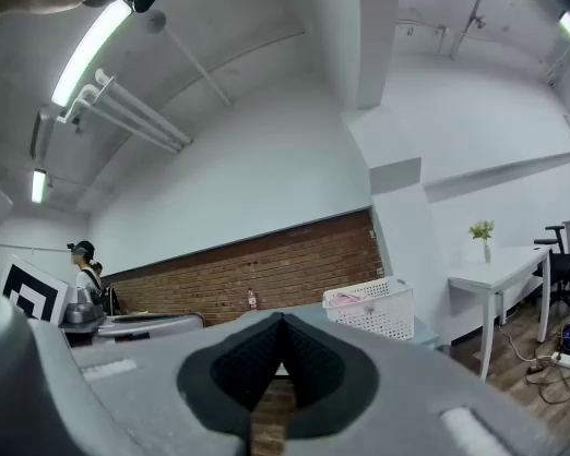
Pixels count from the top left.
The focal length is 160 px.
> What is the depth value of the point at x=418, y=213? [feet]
3.3
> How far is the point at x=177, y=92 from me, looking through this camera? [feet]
4.5
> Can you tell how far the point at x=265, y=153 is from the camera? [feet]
4.9
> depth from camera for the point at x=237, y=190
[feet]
4.9
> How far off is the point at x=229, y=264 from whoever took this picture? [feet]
5.1
